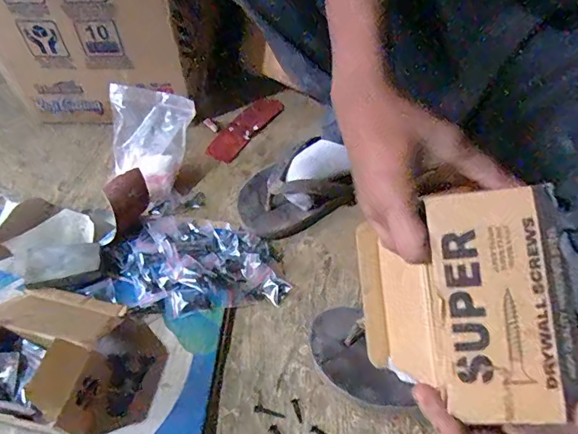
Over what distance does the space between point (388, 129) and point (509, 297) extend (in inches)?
5.06

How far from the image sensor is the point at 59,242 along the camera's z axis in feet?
1.765

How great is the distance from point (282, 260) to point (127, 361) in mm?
208

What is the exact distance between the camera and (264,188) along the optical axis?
1.966ft

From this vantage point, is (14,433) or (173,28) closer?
(14,433)

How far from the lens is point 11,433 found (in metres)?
0.432

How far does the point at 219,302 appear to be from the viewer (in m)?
0.513

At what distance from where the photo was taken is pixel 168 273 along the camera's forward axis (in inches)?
20.64

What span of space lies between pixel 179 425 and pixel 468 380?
0.302 meters

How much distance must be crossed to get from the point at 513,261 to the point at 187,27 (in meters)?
0.486

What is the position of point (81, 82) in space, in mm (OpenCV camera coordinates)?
(-292, -190, 623)

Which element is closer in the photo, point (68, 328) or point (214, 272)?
point (68, 328)

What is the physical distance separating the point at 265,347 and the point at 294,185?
197 mm

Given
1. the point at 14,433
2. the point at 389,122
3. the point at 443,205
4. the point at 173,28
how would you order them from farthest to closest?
1. the point at 173,28
2. the point at 14,433
3. the point at 389,122
4. the point at 443,205

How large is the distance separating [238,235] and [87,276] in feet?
0.604

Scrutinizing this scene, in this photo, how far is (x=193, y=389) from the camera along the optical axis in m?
0.464

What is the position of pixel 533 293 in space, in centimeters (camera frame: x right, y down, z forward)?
(13.6, 4.3, 25.7)

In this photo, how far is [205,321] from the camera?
502 mm

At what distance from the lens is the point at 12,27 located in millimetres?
549

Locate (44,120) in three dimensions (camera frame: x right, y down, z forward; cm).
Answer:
(-36.7, -14.4, 66.1)

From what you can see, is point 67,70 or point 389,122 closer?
point 389,122

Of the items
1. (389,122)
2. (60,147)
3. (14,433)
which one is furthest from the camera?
(60,147)

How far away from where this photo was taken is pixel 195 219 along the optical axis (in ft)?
1.913
